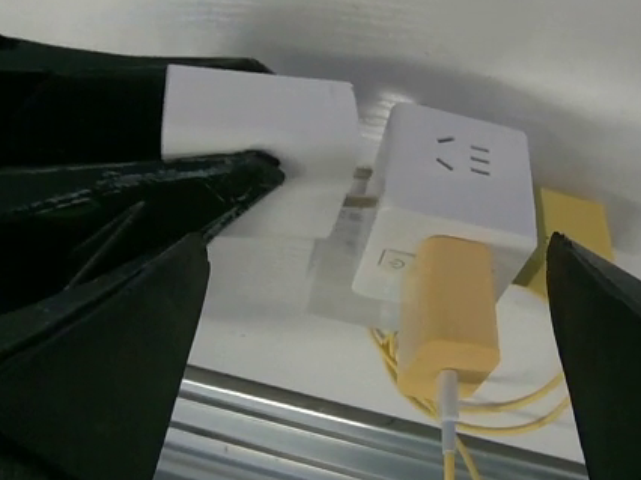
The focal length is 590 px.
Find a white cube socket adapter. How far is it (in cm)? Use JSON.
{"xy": [220, 112], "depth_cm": 16.6}
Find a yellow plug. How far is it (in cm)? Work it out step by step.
Position in the image: (447, 324)
Edge pixels: (448, 236), (448, 369)
Size in the image = 369 - 236 = 133 px
Real size ~ 4.5 cm
Depth = focal length * real size / size in the image = 590 * 4.5 / 133 = 20.0 cm
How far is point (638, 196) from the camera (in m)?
0.273
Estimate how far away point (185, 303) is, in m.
0.137
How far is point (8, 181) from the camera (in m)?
0.150
